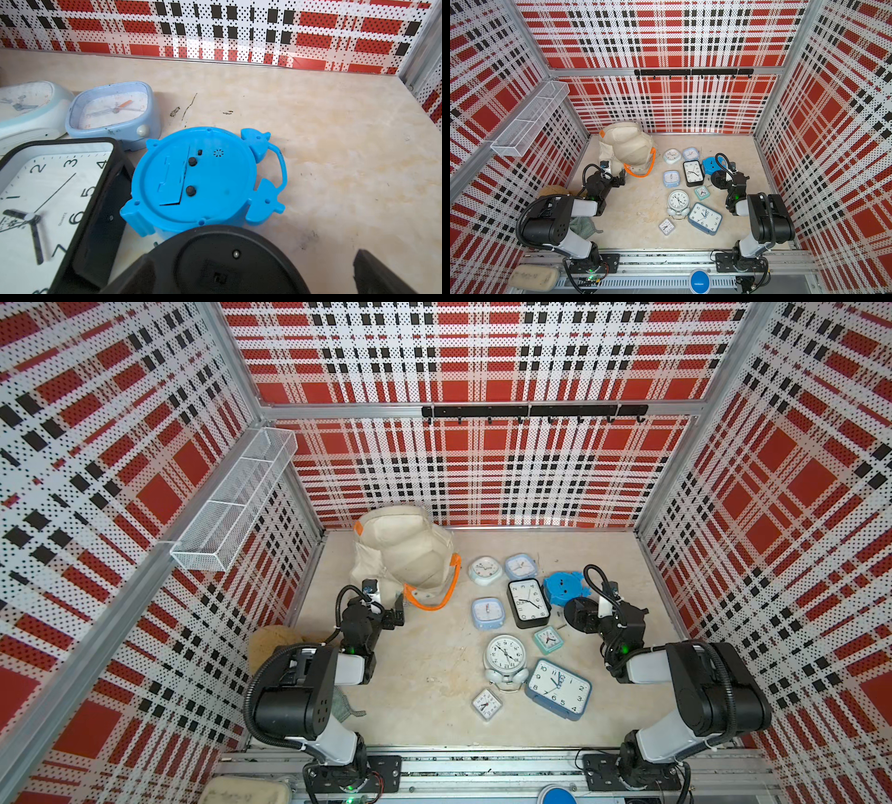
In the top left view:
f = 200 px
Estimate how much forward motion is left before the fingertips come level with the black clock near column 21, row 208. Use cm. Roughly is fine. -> 6cm.
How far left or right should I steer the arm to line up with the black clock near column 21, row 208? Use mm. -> Left 185mm.
